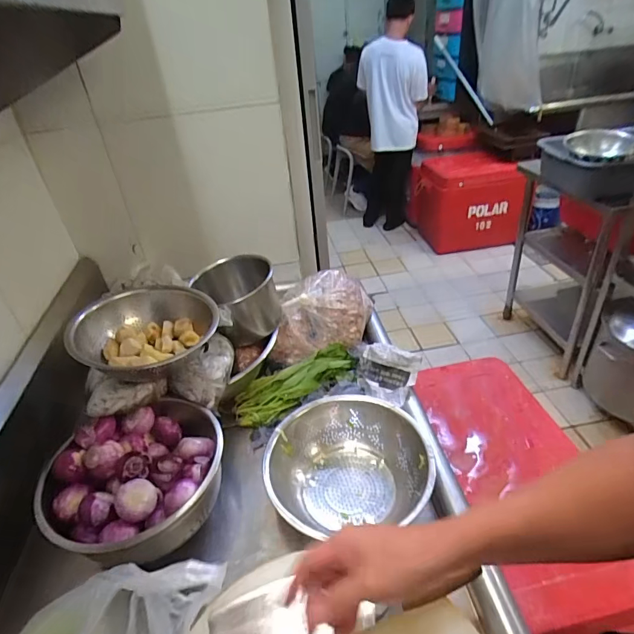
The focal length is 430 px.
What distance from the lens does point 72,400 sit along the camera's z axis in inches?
43.21

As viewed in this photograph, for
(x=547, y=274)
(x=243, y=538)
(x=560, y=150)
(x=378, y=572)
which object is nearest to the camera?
(x=378, y=572)

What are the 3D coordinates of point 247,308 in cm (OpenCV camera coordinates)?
(-13.6, -1.6, 84.3)

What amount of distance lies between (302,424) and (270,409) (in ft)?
0.37

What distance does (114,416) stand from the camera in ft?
2.22

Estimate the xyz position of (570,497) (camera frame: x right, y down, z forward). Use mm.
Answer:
(223, 159, 378)

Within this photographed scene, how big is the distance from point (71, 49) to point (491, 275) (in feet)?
7.99

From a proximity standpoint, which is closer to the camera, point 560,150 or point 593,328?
point 560,150

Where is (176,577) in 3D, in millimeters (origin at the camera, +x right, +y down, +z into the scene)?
(-125, 232, 381)

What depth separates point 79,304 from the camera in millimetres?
1061

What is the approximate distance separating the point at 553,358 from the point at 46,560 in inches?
80.45

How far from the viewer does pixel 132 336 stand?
0.73 metres

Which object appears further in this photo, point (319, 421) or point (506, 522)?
point (319, 421)

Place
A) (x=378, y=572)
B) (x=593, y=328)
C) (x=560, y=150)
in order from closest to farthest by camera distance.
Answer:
(x=378, y=572) → (x=560, y=150) → (x=593, y=328)

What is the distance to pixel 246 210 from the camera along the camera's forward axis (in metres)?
1.31

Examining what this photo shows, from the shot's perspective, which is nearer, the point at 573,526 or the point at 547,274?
the point at 573,526

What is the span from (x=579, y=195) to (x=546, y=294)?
30.39 inches

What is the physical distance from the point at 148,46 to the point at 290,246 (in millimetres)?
771

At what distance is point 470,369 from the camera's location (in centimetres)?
125.4

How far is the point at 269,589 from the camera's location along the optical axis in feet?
1.64

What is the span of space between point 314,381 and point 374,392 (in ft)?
0.40

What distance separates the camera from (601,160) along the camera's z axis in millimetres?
1429

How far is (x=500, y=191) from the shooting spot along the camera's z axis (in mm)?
2579
